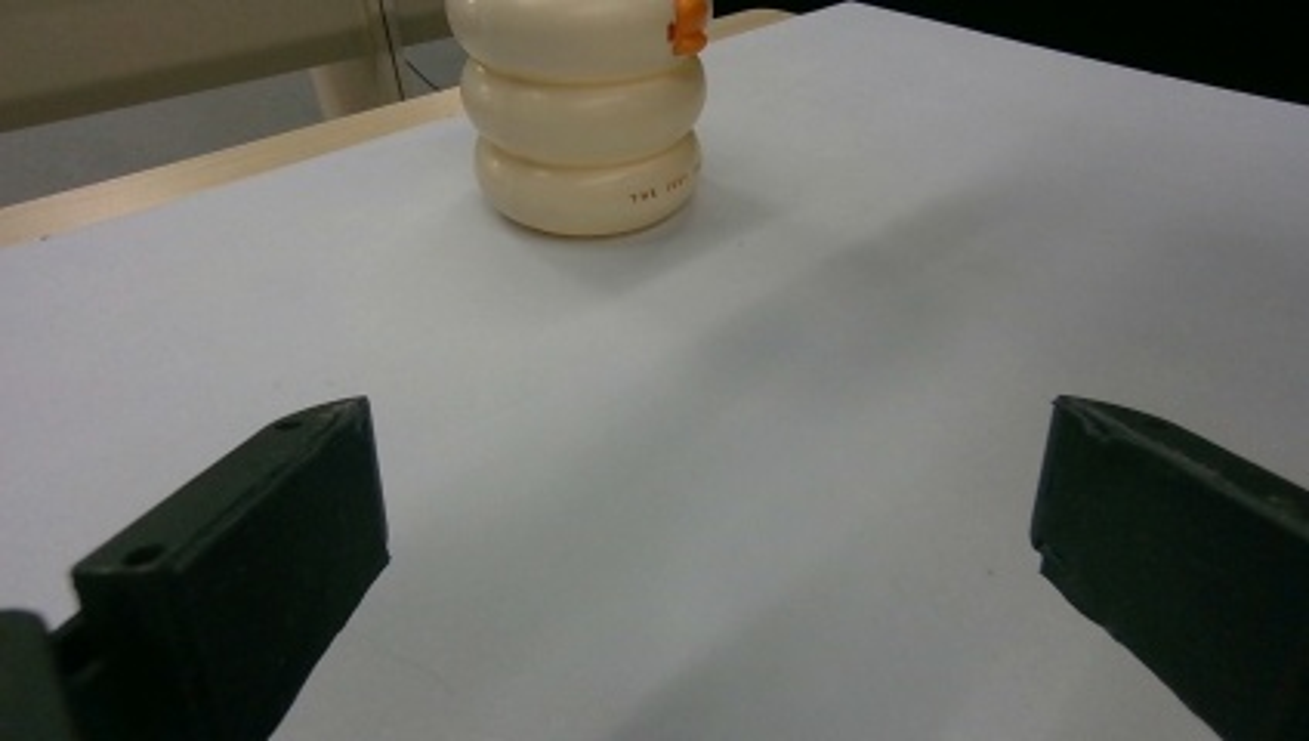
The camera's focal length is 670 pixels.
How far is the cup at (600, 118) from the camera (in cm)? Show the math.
Actual size ≈ 9.0 cm
Opposite edges: (470, 118), (696, 118)
Apparent size = 696 - 470 = 226 px
Depth = focal length × actual size / apparent size = 670 × 9.0 / 226 = 26.7 cm
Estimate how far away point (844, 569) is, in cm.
17.7
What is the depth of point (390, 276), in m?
0.271
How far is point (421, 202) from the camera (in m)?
0.316
